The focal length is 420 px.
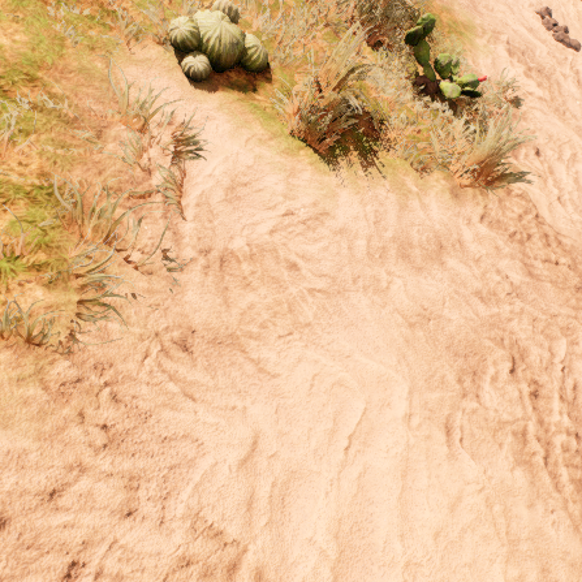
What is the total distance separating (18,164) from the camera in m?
1.44

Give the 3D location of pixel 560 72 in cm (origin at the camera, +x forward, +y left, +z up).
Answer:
(418, -275, 224)

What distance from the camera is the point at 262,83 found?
2.16m

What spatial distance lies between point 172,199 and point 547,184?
2.78 m

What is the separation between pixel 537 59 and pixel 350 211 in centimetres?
355

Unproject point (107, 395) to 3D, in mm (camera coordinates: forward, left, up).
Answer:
(1268, 556, -311)

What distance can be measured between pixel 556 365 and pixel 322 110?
1807 millimetres

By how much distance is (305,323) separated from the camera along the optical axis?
1.68 metres

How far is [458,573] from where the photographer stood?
1.52 m

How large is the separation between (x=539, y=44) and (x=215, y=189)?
441 centimetres

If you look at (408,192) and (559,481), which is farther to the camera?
(408,192)

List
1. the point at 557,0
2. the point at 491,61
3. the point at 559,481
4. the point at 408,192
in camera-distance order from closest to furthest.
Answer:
the point at 559,481 < the point at 408,192 < the point at 491,61 < the point at 557,0

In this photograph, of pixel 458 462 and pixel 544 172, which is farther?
pixel 544 172

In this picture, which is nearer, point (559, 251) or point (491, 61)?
point (559, 251)

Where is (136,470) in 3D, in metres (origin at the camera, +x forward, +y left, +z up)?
(1.23, 0.45, -0.52)

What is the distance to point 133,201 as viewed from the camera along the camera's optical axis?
5.19 ft

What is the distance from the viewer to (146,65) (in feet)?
6.20

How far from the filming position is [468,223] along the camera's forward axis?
2438 mm

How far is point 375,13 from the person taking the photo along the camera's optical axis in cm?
261

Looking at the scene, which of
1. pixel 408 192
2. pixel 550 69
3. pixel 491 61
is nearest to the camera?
pixel 408 192

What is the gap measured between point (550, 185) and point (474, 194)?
912 mm

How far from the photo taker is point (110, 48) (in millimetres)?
1815

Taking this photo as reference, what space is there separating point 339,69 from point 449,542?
2.17 metres
